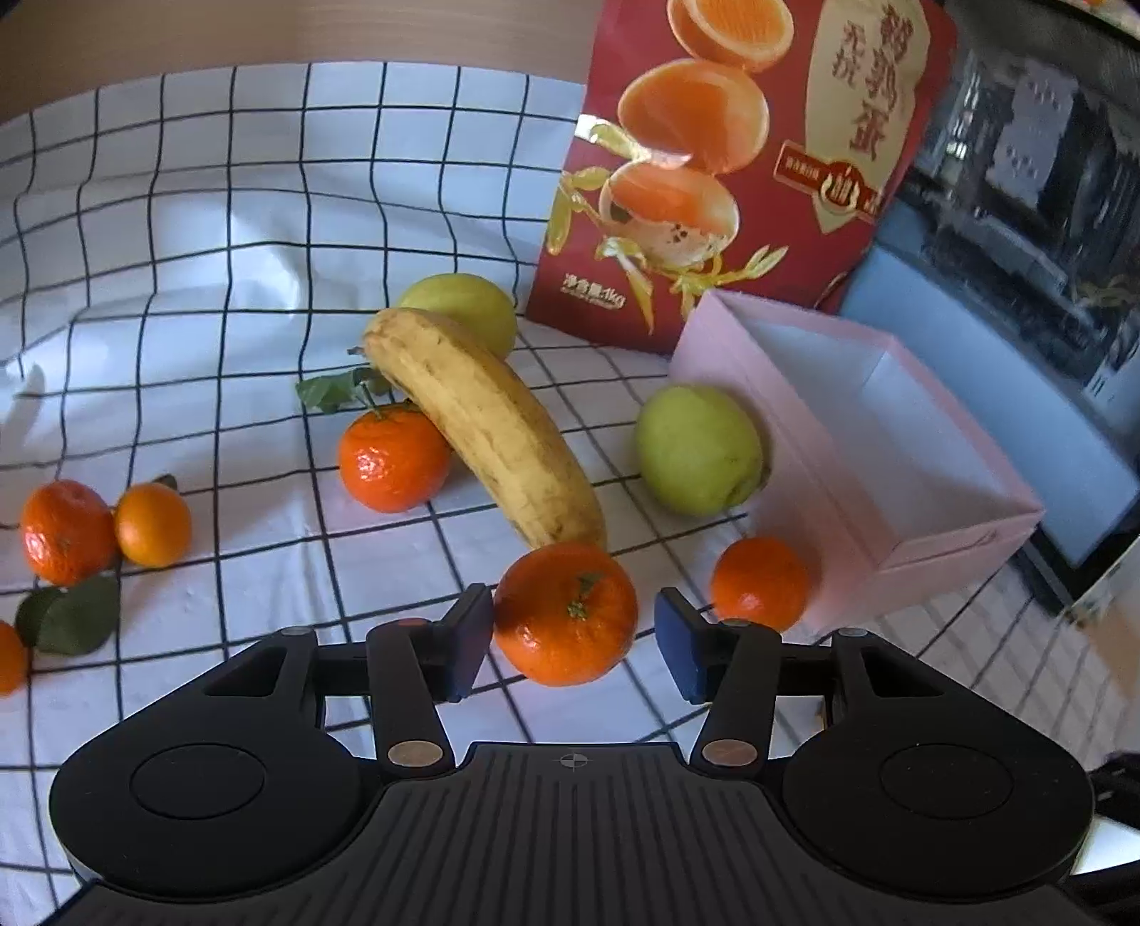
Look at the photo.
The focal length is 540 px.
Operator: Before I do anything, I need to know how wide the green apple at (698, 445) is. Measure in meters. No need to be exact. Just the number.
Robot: 0.06
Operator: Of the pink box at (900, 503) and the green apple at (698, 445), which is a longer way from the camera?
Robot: pink box
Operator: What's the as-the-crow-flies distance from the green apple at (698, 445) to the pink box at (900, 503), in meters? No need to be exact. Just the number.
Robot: 0.19
